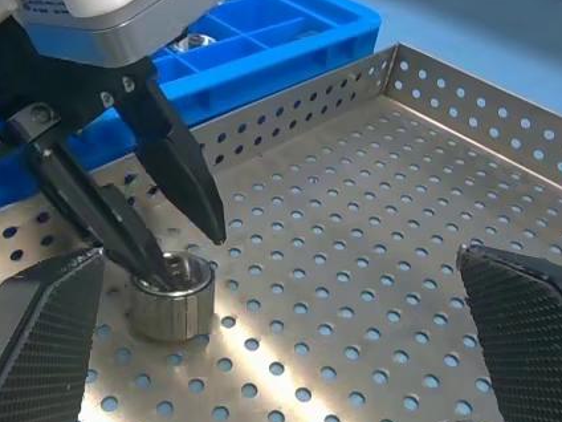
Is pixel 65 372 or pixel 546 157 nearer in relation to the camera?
pixel 65 372

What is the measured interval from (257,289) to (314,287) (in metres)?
0.028

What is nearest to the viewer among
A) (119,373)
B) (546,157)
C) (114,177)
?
(119,373)

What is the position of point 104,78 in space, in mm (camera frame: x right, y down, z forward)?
(-65, -48, 185)

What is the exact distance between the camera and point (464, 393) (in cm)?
22.8

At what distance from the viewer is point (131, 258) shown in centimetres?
21.1

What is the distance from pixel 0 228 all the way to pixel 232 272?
0.108 meters

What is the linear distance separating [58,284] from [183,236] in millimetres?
201

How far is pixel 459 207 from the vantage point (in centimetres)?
32.1

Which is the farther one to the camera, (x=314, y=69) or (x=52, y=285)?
(x=314, y=69)

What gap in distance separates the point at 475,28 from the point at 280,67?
0.989 feet

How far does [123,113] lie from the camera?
216mm

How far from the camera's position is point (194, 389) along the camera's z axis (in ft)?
0.689

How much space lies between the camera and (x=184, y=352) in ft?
0.722

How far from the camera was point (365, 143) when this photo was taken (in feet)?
1.176

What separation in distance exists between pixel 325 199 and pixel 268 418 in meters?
0.139

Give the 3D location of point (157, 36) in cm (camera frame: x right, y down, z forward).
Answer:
(-3.1, -4.4, 12.8)

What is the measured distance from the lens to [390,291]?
264 mm

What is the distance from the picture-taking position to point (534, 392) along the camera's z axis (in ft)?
0.272

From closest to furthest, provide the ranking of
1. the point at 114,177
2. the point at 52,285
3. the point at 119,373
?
the point at 52,285
the point at 119,373
the point at 114,177

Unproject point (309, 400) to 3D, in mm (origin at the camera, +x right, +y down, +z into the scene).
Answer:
(11, 76, 214)

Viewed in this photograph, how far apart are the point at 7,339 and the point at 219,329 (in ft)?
0.566

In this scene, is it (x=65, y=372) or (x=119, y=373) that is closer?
(x=65, y=372)
